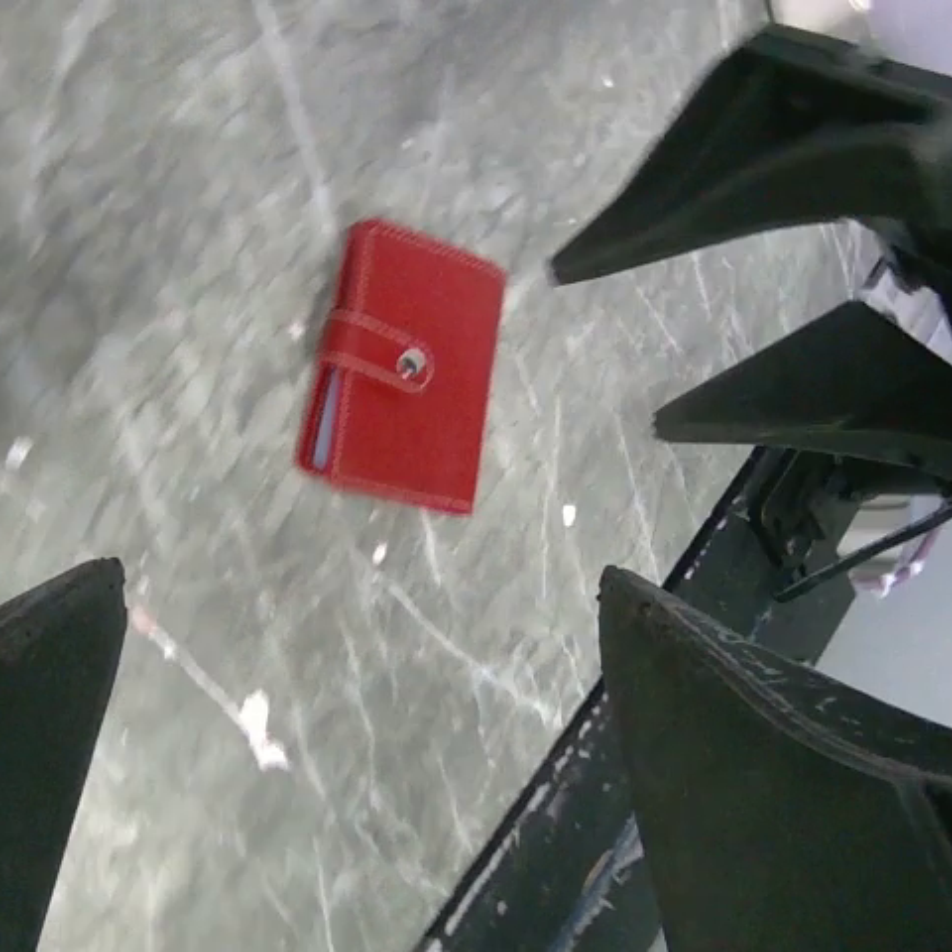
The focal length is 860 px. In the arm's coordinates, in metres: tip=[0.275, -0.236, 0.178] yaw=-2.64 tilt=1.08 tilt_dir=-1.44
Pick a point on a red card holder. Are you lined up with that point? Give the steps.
Red card holder: at (397, 407)
Going straight down, the gripper lands at: (92, 562)
Error right in the picture: about 0.105 m
Error up in the picture: about 0.060 m
Picture right, in the arm's axes = (cos(yaw), sin(yaw)) = (cos(-2.64), sin(-2.64)) = (-0.877, -0.481)
Picture up, in the arm's axes = (-sin(yaw), cos(yaw)) = (0.481, -0.877)
Move = error right * picture right + error up * picture up = 0.105 * (-0.877, -0.481) + 0.060 * (0.481, -0.877) = (-0.063, -0.103) m
Target = tip + move = (0.275, -0.236) + (-0.063, -0.103) = (0.212, -0.339) m
Distance to move = sqrt((-0.063)^2 + (-0.103)^2) = 0.121 m
Lined up (within 0.02 m)? 0.121 >= 0.02, so no
